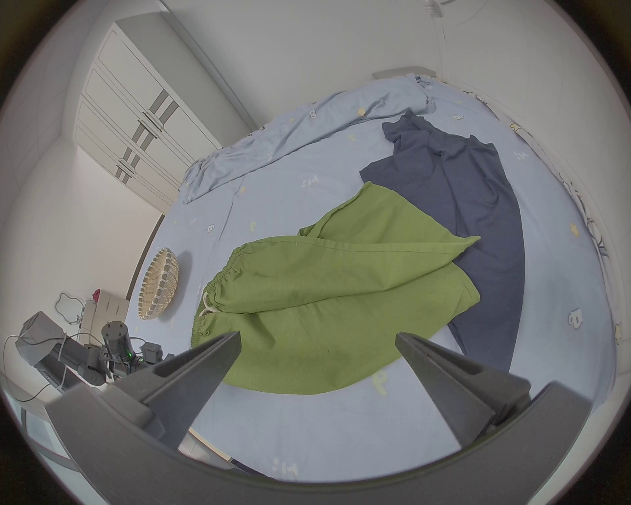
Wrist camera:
[request] Straight-line distance, the spot at pixel (x=421, y=244) to the spot at pixel (x=334, y=193)? In millimeters, please.
[reply] Around 239 mm.
[request] What's the depth to the spot at pixel (x=216, y=116)? In millimeters, please.
[reply] Its depth is about 988 mm.
[request] Would you say the spot at pixel (x=207, y=114) lies more than 680 mm from where the camera is?
[reply] Yes.
